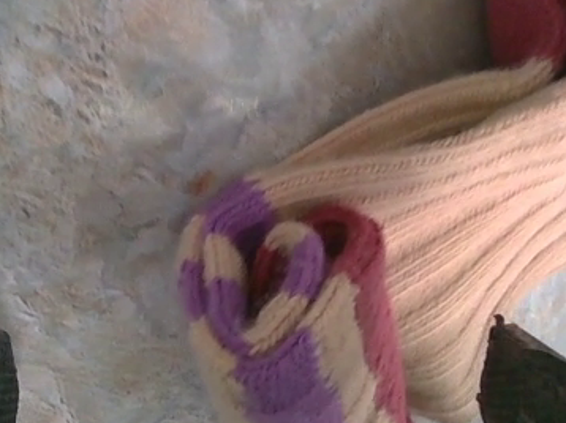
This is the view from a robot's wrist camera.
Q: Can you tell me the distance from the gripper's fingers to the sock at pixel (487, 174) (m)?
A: 0.05 m
